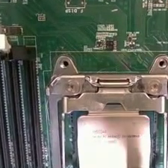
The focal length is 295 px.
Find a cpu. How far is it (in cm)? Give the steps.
Location: (112, 144)
Edges: (76, 145), (150, 145)
Size in pixels = 150 - 76 = 74 px
True size ≈ 4.3 cm
Depth = focal length × true size / size in pixels = 295 × 4.3 / 74 = 17.1 cm
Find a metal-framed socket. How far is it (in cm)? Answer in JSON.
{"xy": [60, 90], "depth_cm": 16.7}
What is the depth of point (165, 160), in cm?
18.1
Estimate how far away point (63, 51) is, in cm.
16.7
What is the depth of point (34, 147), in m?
0.180
